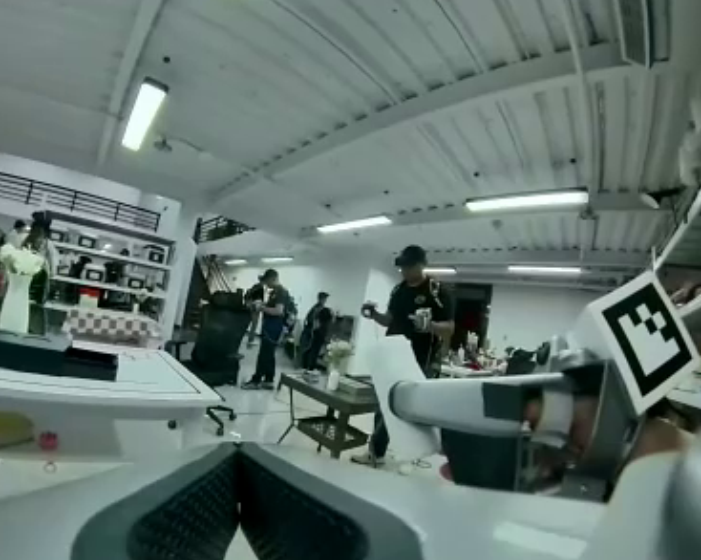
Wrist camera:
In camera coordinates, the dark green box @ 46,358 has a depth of 0.4 m.
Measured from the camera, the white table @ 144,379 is 0.6 m away.
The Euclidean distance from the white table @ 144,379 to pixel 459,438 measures 0.8 m.
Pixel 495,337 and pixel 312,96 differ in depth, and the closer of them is pixel 312,96.
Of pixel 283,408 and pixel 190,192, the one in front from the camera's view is pixel 283,408.
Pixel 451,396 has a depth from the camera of 0.2 m.
